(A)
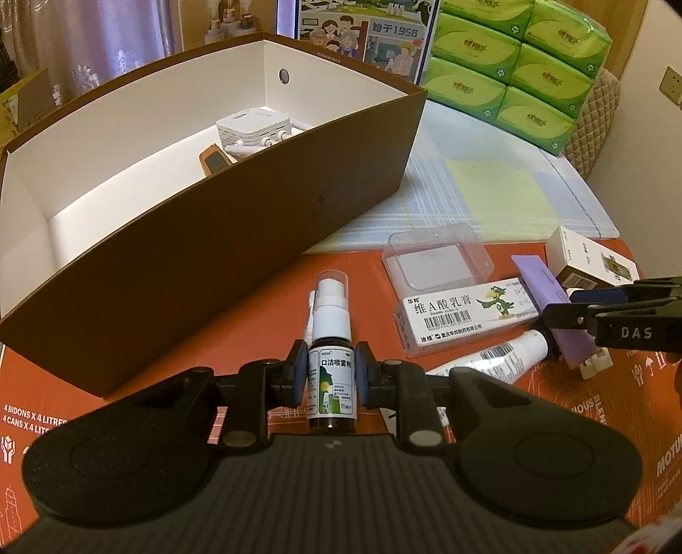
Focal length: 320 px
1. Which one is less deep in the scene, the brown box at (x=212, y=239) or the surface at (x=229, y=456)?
Of the brown box at (x=212, y=239) and the surface at (x=229, y=456), the lower depth value goes to the surface at (x=229, y=456).
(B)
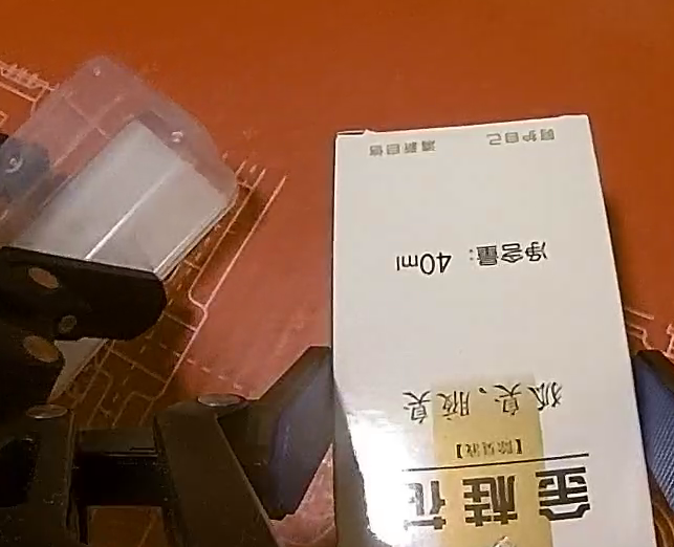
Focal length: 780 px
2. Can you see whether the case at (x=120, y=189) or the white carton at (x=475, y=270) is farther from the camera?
Between the case at (x=120, y=189) and the white carton at (x=475, y=270), the greater distance from the camera belongs to the case.
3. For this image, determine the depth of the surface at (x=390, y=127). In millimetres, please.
Relative to the camera, the surface at (x=390, y=127) sits at a depth of 218 millimeters.
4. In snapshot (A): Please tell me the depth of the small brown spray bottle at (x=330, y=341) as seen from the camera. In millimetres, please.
Measured from the camera, the small brown spray bottle at (x=330, y=341) is 145 millimeters away.
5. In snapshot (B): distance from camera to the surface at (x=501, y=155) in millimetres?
The surface at (x=501, y=155) sits 148 millimeters from the camera.
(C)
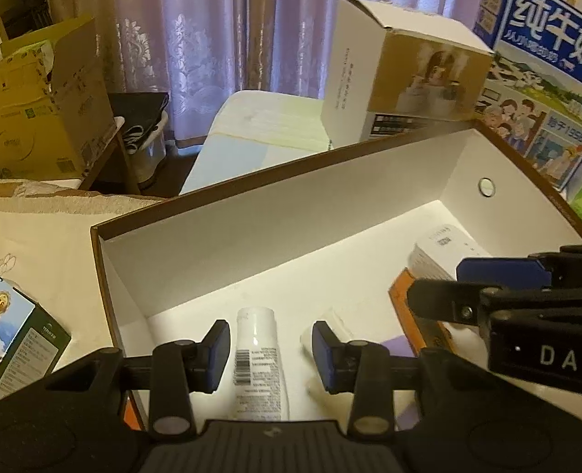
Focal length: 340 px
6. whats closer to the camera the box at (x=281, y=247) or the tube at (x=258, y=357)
Comparing the box at (x=281, y=247) with the tube at (x=258, y=357), the nearer to the camera is the tube.
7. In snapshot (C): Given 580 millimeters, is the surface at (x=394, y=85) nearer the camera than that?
yes
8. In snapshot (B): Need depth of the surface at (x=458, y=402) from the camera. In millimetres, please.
By my estimate, the surface at (x=458, y=402) is 130 millimeters from the camera.
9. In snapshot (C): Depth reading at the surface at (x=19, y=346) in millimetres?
Looking through the camera, the surface at (x=19, y=346) is about 364 millimeters away.
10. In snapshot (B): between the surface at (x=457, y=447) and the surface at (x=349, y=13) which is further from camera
Between the surface at (x=457, y=447) and the surface at (x=349, y=13), the object deeper in the scene is the surface at (x=349, y=13).
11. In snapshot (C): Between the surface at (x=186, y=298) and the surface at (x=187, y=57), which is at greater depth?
Depth comparison of the surface at (x=186, y=298) and the surface at (x=187, y=57): the farther is the surface at (x=187, y=57).
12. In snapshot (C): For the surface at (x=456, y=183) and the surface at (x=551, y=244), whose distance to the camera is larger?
Between the surface at (x=456, y=183) and the surface at (x=551, y=244), the one lying at greater depth is the surface at (x=456, y=183).
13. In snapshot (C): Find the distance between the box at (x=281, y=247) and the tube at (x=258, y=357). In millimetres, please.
The segment joining the box at (x=281, y=247) and the tube at (x=258, y=357) has a length of 92 millimeters.
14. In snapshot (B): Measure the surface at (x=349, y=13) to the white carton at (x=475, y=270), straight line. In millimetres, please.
A string stretched from the surface at (x=349, y=13) to the white carton at (x=475, y=270) would measure 131 millimeters.
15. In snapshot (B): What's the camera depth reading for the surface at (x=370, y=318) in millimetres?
Measured from the camera, the surface at (x=370, y=318) is 140 millimeters away.
